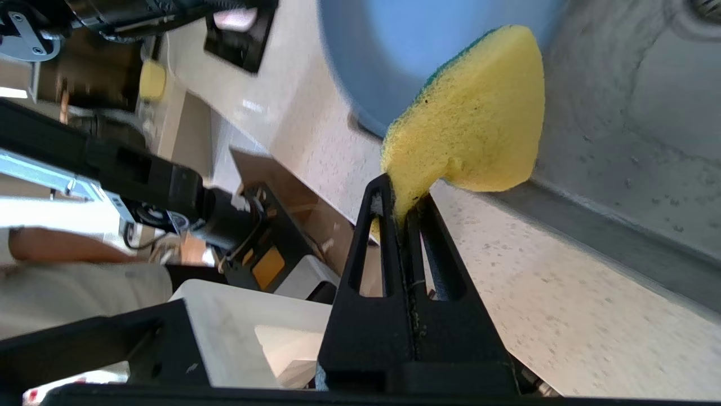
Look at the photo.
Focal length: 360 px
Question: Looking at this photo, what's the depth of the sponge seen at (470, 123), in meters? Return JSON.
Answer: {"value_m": 0.123}

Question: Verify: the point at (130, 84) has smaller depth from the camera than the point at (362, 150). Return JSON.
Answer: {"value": false}

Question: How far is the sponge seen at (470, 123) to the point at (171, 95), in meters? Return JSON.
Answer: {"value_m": 1.138}

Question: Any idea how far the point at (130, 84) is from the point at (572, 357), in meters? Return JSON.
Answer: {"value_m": 1.306}

